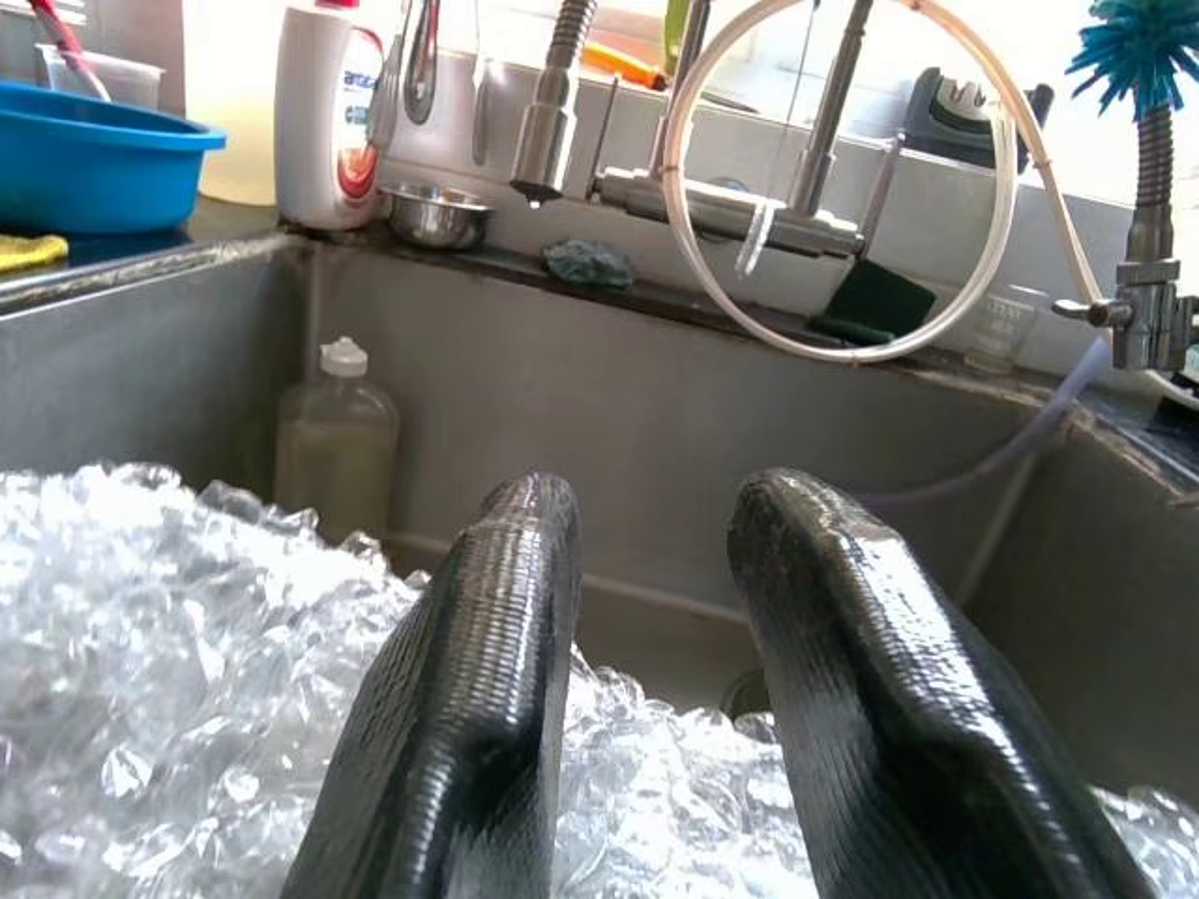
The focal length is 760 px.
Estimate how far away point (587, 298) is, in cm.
51.5
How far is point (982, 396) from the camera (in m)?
0.51
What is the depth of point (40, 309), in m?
0.31
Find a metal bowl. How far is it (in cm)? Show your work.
Pixel: (431, 216)
Endpoints: (392, 208), (483, 228)
Size in pixels = √((483 − 392)² + (228 − 208)²) = 93 px
Real size ≈ 6.4 cm
Distance = focal length × real size ÷ size in pixels = 760 × 6.4 ÷ 93 = 52.3 cm
